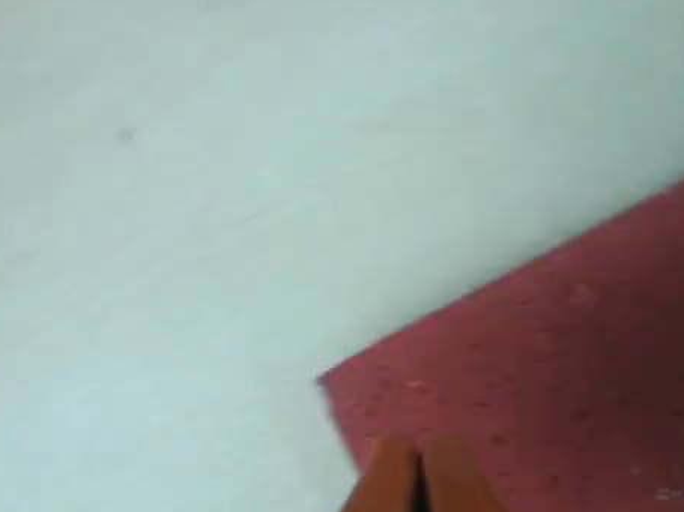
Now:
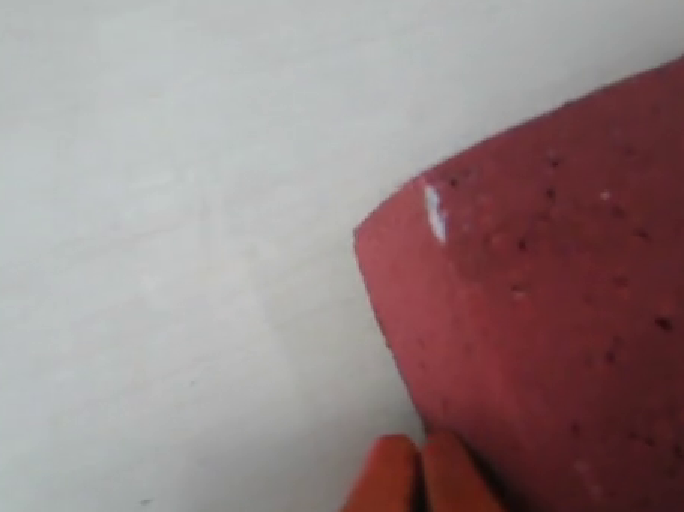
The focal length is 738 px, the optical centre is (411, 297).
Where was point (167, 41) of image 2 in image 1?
[562, 144]
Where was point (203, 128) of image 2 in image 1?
[587, 191]
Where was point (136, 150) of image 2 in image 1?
[551, 210]
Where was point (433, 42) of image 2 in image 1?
out of view
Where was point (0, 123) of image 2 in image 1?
[480, 204]
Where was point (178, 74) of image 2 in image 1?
[570, 162]
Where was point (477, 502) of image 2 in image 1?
on the gripper
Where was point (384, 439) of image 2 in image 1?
on the gripper
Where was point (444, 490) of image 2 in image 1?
on the gripper
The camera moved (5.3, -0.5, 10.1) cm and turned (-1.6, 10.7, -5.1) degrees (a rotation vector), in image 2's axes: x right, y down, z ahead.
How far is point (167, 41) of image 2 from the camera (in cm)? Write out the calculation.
Match in image 1: (562, 144)
Lens distortion: small
Without the rotation = (562, 144) rotated by (1.6, -10.7, 5.1) degrees = (436, 134)
Parallax in x = 436 - 167 = 269 px
Pixels from centre = 436 - 411 = 25 px
Depth = (focal length * move right - pixels from centre * move ahead) / parallax = (738 * 5.3 - 25 * 10.1) / 269 = (3911.4 - 252.5) / 269 = 3658.9 / 269 = 13.6 cm
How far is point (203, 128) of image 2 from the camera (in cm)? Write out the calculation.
Match in image 1: (587, 191)
Lens distortion: small
Without the rotation = (587, 191) rotated by (1.6, -10.7, 5.1) degrees = (456, 183)
Parallax in x = 456 - 203 = 253 px
Pixels from centre = 456 - 411 = 45 px
Depth = (focal length * move right - pixels from centre * move ahead) / parallax = (738 * 5.3 - 45 * 10.1) / 253 = (3911.4 - 454.5) / 253 = 3456.9 / 253 = 13.7 cm
